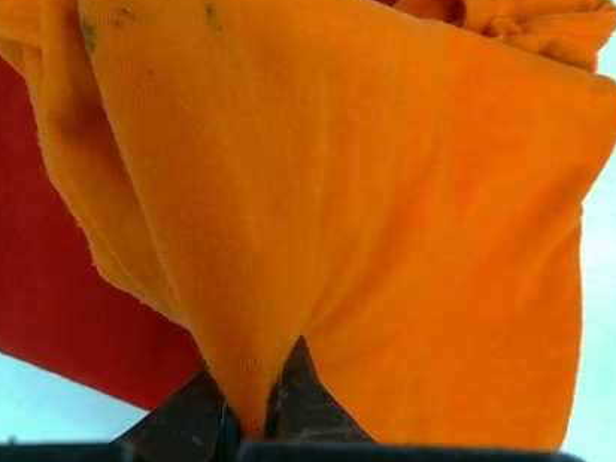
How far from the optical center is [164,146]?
0.114 metres

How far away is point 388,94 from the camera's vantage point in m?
0.164

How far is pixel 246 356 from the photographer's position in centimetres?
10.9

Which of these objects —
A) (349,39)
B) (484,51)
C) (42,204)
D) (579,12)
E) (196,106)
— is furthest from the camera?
(42,204)

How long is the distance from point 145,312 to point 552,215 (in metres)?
0.174

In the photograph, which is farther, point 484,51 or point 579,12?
point 579,12

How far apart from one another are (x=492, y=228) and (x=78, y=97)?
0.470ft

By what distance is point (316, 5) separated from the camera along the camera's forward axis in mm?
147

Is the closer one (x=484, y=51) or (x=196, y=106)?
(x=196, y=106)

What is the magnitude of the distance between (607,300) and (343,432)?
8.30 inches

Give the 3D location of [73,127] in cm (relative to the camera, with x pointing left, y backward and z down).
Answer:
(5.3, -13.2, -2.3)

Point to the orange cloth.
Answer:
[390, 216]

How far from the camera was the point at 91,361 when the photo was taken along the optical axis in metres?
0.264

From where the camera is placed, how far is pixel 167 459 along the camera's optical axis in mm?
69

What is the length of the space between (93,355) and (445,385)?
0.520 ft

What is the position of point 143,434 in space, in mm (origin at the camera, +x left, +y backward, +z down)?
(23, -80, 29)

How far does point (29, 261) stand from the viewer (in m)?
0.263

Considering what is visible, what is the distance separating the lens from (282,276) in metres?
0.121
